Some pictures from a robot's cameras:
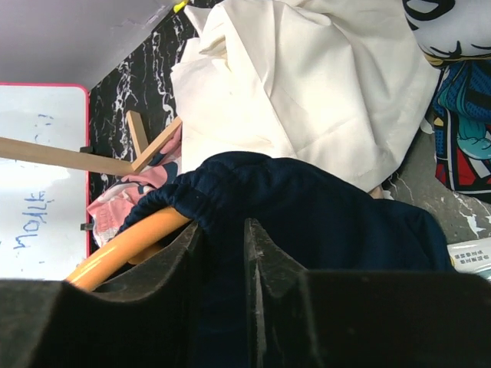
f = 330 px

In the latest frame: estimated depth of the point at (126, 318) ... 4.6 cm
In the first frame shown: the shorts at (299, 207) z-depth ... 17.7 cm
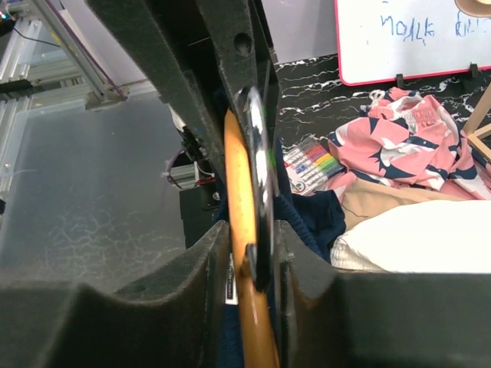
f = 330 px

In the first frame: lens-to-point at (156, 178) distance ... 50.2 cm
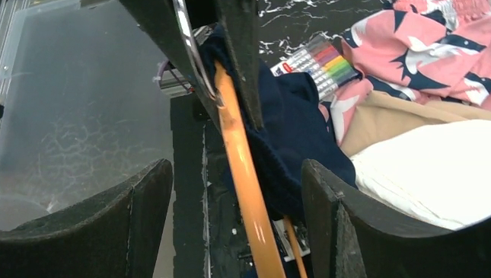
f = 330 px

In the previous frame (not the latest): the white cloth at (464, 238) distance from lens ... 47.3 cm
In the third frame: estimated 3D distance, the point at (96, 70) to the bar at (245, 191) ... 62.5 cm
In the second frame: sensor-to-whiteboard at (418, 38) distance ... 67.6 cm
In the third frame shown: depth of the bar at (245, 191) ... 14.9 cm
